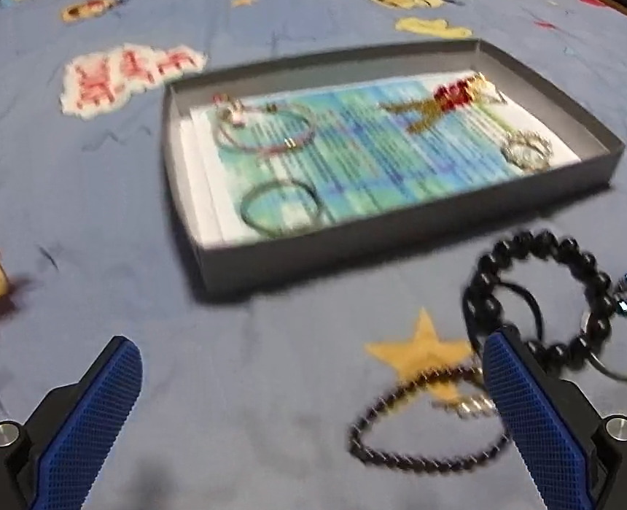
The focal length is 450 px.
is the spot at pixel [426, 161] nearer to camera compared to the spot at pixel [507, 9]
Answer: Yes
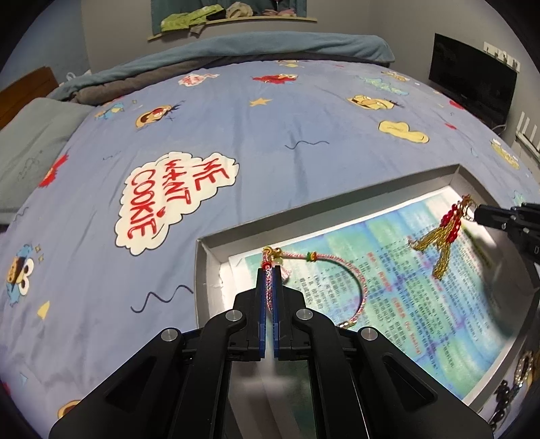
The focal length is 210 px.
is the spot at pixel [433, 232] nearer to camera compared to the spot at pixel [212, 171]
Answer: Yes
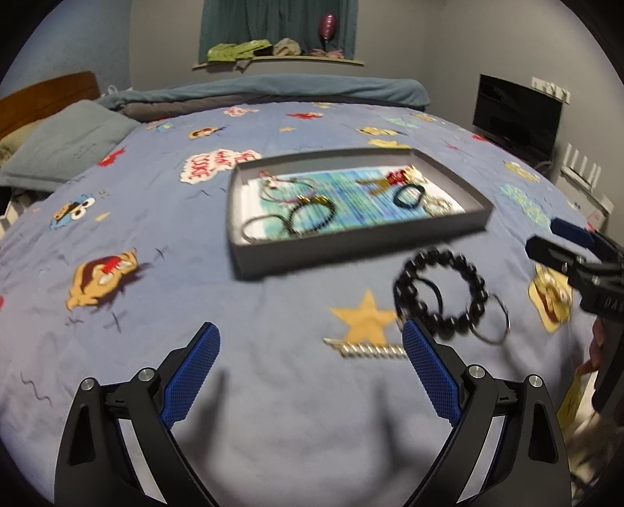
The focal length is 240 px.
is the spot at pixel [365, 154] nearer to camera compared to the spot at pixel [140, 159]
Answer: Yes
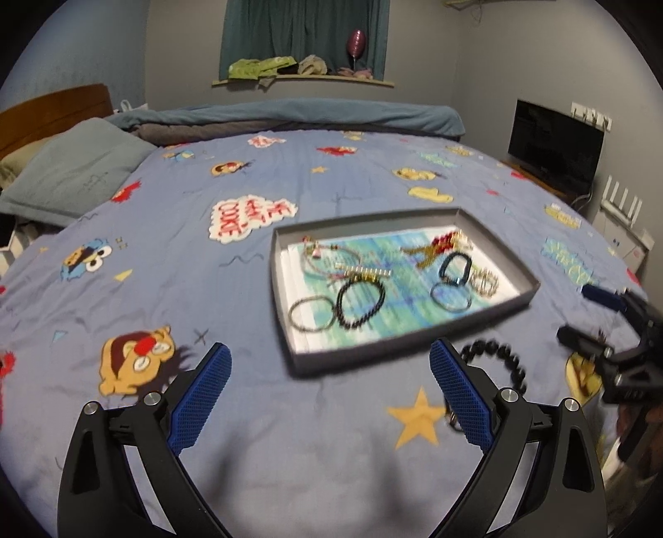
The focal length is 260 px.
is the spot at pixel [235, 257] nearer to camera compared to the spot at pixel [430, 331]
Answer: No
